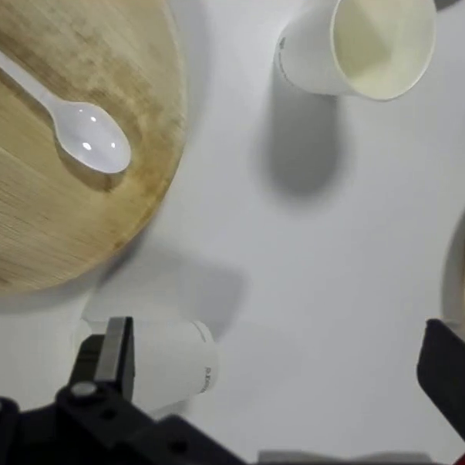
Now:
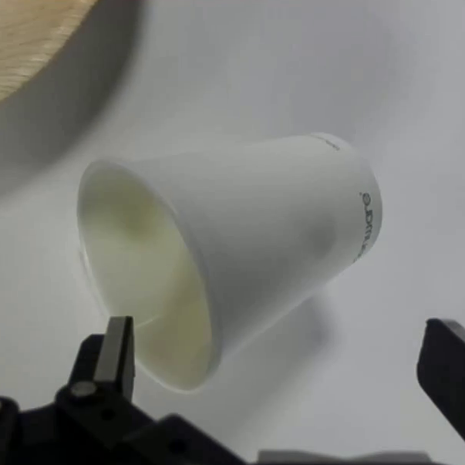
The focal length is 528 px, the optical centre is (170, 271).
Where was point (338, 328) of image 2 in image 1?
[190, 413]
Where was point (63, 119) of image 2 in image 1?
[85, 277]
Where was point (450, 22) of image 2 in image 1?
[336, 266]
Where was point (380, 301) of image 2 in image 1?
[221, 406]
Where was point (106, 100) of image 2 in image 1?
[111, 272]
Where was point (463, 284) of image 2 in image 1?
[276, 409]
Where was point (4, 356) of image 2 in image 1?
[17, 381]
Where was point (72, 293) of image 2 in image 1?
[59, 361]
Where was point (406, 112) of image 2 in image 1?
[283, 311]
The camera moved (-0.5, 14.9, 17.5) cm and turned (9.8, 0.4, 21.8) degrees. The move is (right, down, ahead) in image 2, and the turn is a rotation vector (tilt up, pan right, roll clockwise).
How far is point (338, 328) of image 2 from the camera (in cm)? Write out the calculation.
Match in image 1: (190, 413)
Lens distortion: small
Corrected for the turn = (190, 413) rotated by (-9.8, -0.4, -21.8) degrees = (260, 495)
Parallax in y = 495 - 328 = 167 px
Pixels from centre = 495 - 271 = 224 px
Depth = (focal length × move down - pixels from centre × move ahead) / parallax = (528 × 14.9 - 224 × 17.5) / 167 = (7867.2 - 3920) / 167 = 3947.2 / 167 = 23.6 cm
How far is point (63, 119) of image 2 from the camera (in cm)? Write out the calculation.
Match in image 1: (85, 277)
Lens distortion: small
Corrected for the turn = (85, 277) rotated by (-9.8, -0.4, -21.8) degrees = (105, 399)
Parallax in y = 399 - 119 = 280 px
Pixels from centre = 399 - 271 = 128 px
Depth = (focal length × move down - pixels from centre × move ahead) / parallax = (528 × 14.9 - 128 × 17.5) / 280 = (7867.2 - 2240) / 280 = 5627.2 / 280 = 20.1 cm
